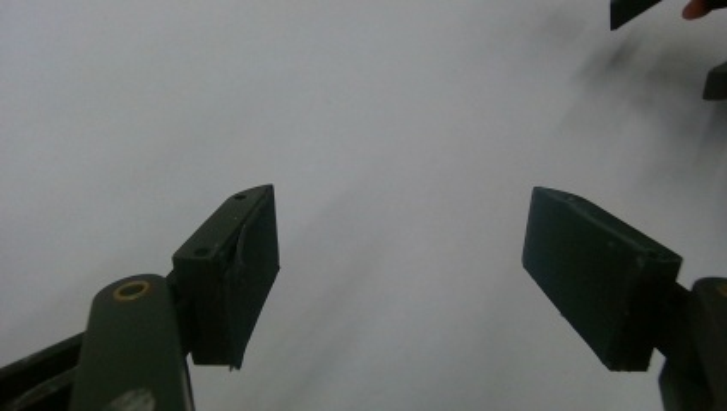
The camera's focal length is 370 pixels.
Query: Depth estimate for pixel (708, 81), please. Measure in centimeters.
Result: Roughly 19.4 centimeters
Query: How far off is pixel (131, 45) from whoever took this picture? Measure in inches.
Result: Roughly 8.5 inches
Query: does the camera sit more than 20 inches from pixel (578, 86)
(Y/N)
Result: N
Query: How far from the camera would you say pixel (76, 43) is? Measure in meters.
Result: Roughly 0.210 meters
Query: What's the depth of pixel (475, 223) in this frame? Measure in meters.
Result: Roughly 0.200 meters
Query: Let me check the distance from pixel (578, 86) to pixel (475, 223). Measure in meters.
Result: Roughly 0.153 meters
